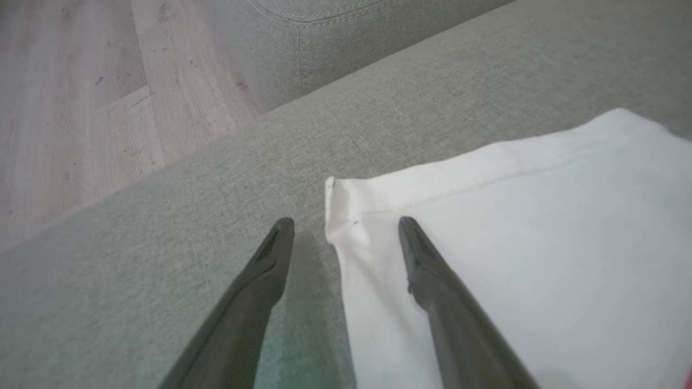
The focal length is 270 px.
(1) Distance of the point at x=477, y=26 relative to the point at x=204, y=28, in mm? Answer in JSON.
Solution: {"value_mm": 980}
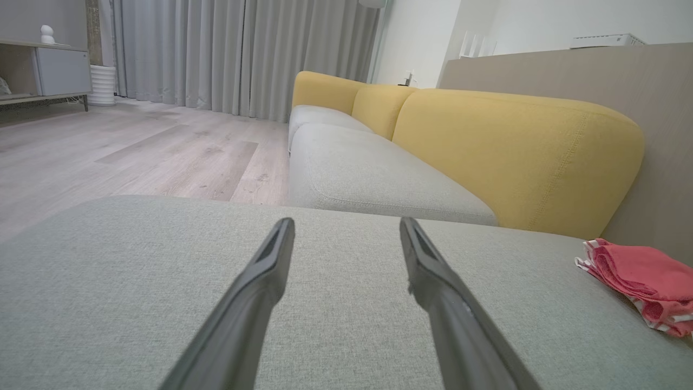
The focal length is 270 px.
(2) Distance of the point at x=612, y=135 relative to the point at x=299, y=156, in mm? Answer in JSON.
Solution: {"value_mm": 920}
